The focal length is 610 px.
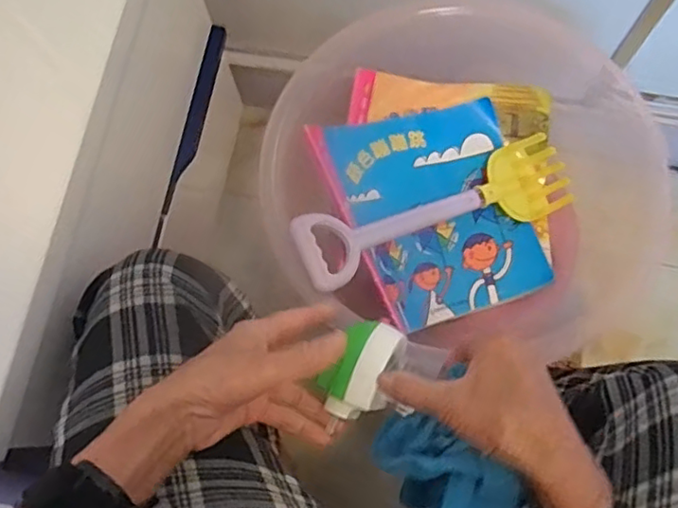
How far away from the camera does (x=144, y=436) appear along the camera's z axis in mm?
366

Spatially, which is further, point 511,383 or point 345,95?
point 345,95

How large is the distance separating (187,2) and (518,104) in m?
0.373

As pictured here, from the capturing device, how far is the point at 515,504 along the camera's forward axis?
1.224ft

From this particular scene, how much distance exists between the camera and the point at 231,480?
1.344 ft

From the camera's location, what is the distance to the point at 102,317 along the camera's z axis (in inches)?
17.61

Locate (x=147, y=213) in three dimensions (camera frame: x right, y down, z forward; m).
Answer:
(-0.198, -0.042, 0.634)

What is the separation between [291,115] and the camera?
1.917ft

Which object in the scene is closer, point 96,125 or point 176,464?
point 176,464

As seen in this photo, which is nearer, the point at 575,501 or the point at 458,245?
the point at 575,501

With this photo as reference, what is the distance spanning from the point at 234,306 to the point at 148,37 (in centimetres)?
25.5

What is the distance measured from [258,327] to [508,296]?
1.088ft

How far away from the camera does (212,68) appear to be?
2.383 ft

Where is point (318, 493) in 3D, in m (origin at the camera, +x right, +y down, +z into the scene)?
(-0.028, 0.325, 0.835)

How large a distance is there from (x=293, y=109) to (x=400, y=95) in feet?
0.475

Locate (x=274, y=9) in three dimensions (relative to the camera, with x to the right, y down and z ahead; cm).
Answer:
(-8.2, -31.0, 78.2)

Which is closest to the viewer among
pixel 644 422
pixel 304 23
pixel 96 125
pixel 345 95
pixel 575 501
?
pixel 575 501

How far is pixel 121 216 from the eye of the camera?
1.857 ft

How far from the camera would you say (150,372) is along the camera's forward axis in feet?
1.394

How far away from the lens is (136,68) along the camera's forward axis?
0.537 metres

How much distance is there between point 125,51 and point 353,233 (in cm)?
24.6

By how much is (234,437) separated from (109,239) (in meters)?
0.225

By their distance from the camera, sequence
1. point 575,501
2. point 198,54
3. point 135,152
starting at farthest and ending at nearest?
point 198,54 > point 135,152 > point 575,501
